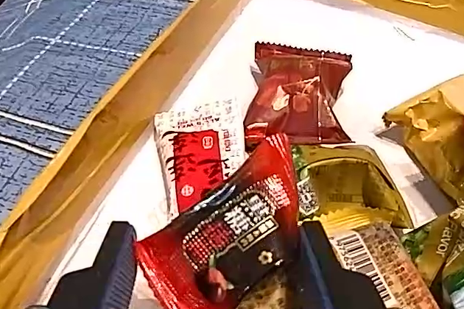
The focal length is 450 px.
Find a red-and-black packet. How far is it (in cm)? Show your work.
Location: (238, 235)
Endpoints: (163, 307), (296, 198)
Span in the image = sqrt((296 - 163)^2 + (307 - 198)^2) = 172 px
Physical span ≈ 4.4 cm
Distance from the camera = focal length * physical span / span in the image = 450 * 4.4 / 172 = 11.5 cm
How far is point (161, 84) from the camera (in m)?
0.20
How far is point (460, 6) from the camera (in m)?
0.26
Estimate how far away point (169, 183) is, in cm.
17.2
